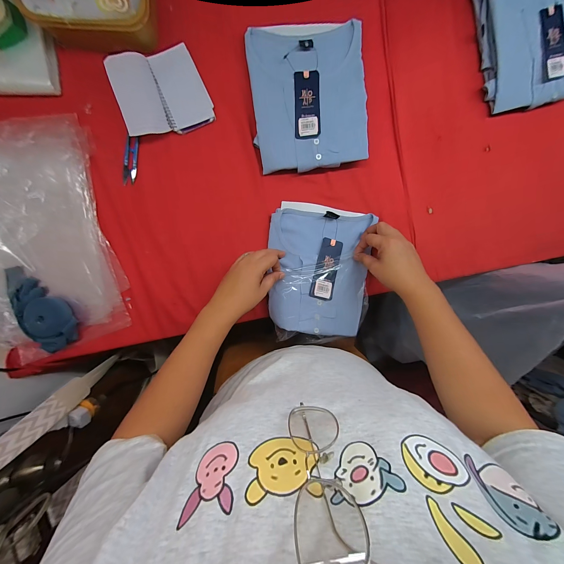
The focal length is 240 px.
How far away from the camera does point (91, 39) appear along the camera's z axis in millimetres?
432

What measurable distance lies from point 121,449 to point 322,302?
367 millimetres

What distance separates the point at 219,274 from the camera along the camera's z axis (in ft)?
1.663

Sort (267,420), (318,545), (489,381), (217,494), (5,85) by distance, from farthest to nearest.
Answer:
1. (5,85)
2. (489,381)
3. (267,420)
4. (217,494)
5. (318,545)

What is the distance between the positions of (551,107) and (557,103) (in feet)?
0.034

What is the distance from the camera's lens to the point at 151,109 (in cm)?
44.8

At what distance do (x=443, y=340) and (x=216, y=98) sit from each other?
582 millimetres

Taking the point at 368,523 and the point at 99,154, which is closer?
the point at 368,523

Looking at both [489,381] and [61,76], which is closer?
[489,381]

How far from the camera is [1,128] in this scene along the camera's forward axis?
441mm

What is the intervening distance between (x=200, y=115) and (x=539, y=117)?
27.94 inches

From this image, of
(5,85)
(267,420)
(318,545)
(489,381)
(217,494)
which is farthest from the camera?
(5,85)

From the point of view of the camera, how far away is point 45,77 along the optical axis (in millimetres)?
435

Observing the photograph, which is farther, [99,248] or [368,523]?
[99,248]

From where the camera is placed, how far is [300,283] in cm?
47.2

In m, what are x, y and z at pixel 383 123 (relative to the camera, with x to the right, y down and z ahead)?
(0.203, -0.315, 0.480)

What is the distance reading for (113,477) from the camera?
0.801 feet

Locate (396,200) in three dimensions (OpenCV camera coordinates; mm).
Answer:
(241, -171, 507)

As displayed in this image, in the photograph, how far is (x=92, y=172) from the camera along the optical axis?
0.464 meters

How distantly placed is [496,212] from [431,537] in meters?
0.617

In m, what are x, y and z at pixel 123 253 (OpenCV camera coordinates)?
(-0.318, -0.058, 0.484)

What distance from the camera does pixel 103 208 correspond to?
0.472 metres

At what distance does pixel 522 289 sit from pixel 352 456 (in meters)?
0.493
